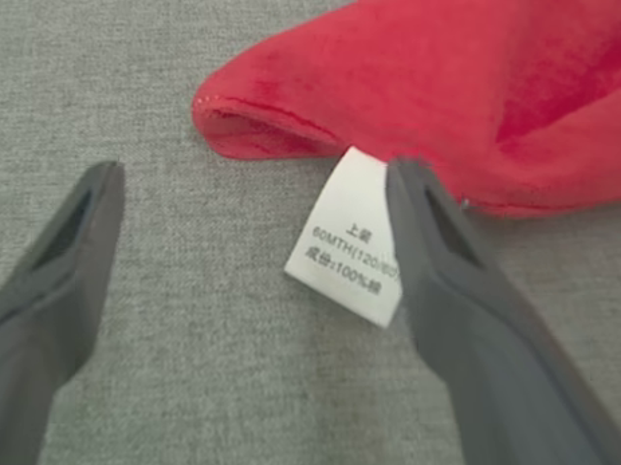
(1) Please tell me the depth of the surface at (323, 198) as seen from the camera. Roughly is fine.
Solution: About 15 cm.
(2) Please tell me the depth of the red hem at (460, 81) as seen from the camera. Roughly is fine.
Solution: About 15 cm.
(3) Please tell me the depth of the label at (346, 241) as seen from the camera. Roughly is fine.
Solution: About 15 cm.
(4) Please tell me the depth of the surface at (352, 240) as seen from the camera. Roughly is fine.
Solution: About 15 cm.
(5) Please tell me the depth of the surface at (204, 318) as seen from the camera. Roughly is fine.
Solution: About 15 cm.
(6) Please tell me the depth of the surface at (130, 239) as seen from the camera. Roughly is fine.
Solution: About 15 cm.
